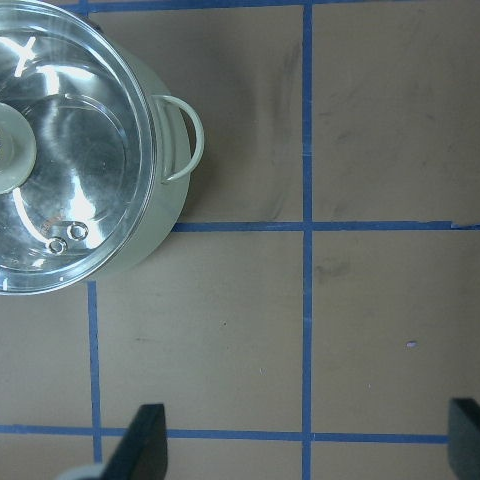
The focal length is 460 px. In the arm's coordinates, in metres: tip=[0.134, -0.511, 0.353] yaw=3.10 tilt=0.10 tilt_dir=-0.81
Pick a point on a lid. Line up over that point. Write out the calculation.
Lid: pixel (52, 142)
Going straight down, the gripper lands at: (303, 284)
Error right in the picture ≈ -0.219 m
Error up in the picture ≈ 0.141 m
Picture right, in the arm's axes = (cos(yaw), sin(yaw)) = (cos(3.10), sin(3.10)) = (-0.999, 0.042)
Picture up, in the arm's axes = (-sin(yaw), cos(yaw)) = (-0.042, -0.999)
Move = error right × picture right + error up × picture up = -0.219 × (-0.999, 0.042) + 0.141 × (-0.042, -0.999) = (0.213, -0.150) m
Target = tip + move = (0.134, -0.511) + (0.213, -0.150) = (0.347, -0.661) m
Length of the move = √(0.213² + (-0.150)²) = 0.261 m
Lined up before the move (within 0.02 m)? 0.261 ≥ 0.02, so no
